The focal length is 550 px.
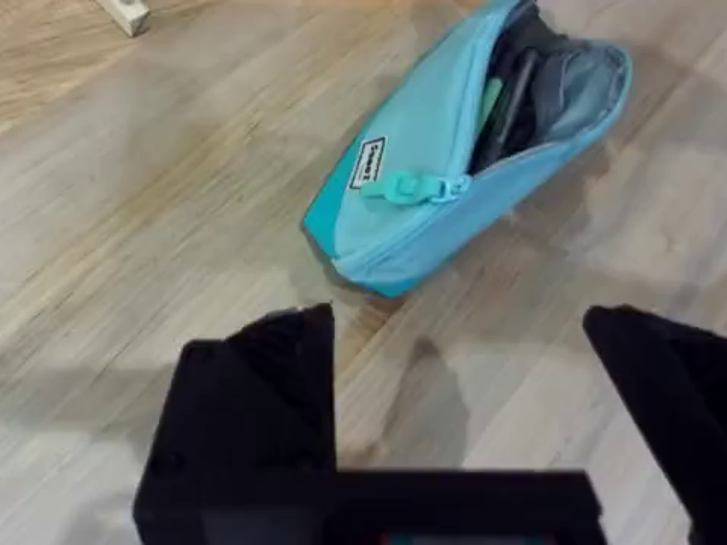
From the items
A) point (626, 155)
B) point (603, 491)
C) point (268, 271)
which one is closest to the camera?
point (268, 271)

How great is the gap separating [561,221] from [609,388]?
120 mm

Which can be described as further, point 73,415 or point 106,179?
point 106,179

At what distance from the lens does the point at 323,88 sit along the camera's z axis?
14.56 inches

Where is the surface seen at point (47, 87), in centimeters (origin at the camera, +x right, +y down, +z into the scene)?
(-18.1, -10.7, 30.9)

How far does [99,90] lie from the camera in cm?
31.9

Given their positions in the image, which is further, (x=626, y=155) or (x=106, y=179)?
(x=626, y=155)

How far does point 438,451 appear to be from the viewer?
0.33 metres

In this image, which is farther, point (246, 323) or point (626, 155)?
point (626, 155)

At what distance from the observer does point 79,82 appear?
1.037 ft

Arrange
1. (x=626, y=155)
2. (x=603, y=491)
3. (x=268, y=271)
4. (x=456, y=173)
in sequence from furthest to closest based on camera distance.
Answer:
(x=626, y=155), (x=603, y=491), (x=268, y=271), (x=456, y=173)

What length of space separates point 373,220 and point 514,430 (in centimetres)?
16.6

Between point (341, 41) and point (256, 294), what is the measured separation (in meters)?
0.19

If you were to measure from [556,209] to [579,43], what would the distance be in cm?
11.2

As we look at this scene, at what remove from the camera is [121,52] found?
0.33 m

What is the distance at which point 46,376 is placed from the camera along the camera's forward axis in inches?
10.70

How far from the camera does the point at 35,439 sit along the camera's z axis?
26.3 cm

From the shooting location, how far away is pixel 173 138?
32.7cm

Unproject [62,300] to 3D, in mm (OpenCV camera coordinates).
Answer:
(-159, 15, 284)

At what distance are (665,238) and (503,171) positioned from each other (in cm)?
22.5

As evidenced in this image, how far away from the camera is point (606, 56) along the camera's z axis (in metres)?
0.36

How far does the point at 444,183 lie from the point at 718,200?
1.058 feet

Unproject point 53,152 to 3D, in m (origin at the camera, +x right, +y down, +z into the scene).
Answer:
(-0.173, -0.067, 0.301)
